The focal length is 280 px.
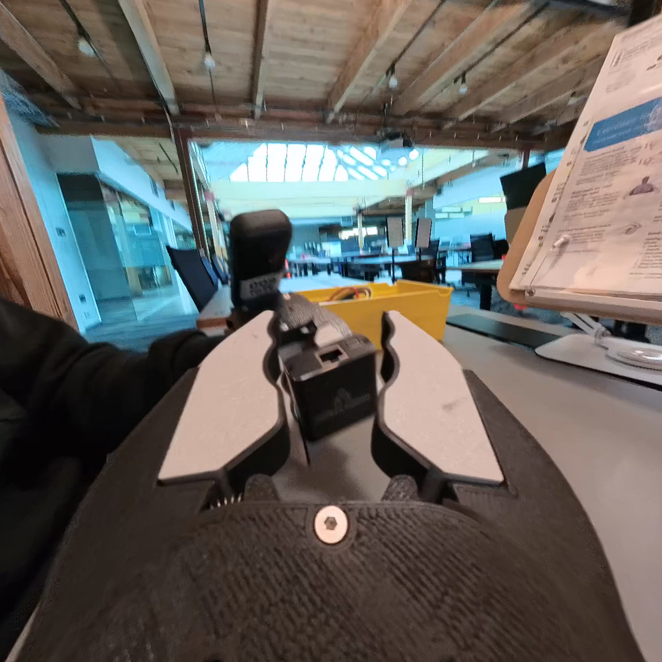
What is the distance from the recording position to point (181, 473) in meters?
0.062

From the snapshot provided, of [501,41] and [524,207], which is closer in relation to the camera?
[524,207]

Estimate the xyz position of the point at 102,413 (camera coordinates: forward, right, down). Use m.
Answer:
(0.297, -0.244, 0.088)

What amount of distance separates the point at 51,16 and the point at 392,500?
505.7 cm

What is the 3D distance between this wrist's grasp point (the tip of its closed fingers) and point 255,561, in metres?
0.110

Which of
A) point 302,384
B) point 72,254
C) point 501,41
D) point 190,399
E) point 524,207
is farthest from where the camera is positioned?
point 72,254

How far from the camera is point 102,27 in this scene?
9.732 feet

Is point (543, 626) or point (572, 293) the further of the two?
point (572, 293)

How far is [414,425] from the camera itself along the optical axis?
0.073m

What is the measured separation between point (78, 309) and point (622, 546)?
18.656ft

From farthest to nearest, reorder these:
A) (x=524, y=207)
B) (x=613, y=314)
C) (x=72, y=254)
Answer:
(x=72, y=254) → (x=524, y=207) → (x=613, y=314)

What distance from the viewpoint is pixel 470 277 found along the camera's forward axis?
7.402 ft

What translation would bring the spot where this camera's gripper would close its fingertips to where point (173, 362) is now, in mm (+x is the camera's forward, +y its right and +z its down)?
(153, -169, 42)

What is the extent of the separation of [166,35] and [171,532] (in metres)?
4.963

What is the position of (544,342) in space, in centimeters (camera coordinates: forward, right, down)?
(49.0, 37.7, 2.1)

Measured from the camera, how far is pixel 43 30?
2933mm

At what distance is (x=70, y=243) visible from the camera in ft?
13.807

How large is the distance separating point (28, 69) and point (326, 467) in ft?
19.009

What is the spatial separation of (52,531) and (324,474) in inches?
8.39

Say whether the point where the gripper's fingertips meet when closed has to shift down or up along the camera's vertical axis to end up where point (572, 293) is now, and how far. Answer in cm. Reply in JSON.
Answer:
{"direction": "up", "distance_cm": 4.0}

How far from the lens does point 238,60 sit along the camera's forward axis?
3.636 metres

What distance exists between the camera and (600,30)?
3200 millimetres

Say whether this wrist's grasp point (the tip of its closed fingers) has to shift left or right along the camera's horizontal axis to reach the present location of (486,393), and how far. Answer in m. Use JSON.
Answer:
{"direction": "right", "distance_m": 0.046}

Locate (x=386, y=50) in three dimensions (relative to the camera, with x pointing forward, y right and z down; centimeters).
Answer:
(365.7, 73.3, -369.3)

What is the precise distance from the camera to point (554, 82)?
182.37 inches

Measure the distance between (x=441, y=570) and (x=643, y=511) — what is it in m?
0.252

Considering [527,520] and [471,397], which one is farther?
[471,397]
